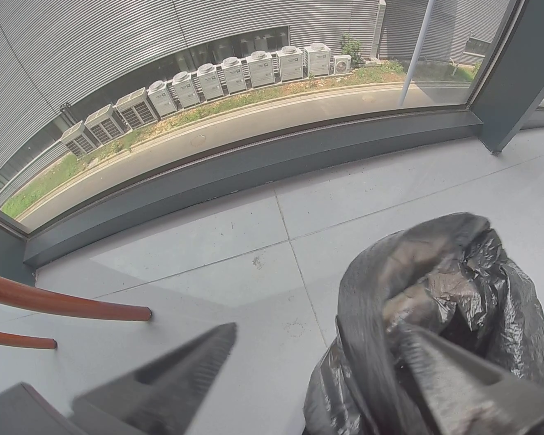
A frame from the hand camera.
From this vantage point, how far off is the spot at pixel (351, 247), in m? Around 0.368 meters.
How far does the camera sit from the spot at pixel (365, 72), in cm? Around 36.9 centimeters.
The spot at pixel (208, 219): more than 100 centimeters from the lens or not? No.
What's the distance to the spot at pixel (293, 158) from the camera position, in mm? Around 422 millimeters.
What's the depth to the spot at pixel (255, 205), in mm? Around 440 millimeters.
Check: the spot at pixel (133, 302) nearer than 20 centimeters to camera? No.
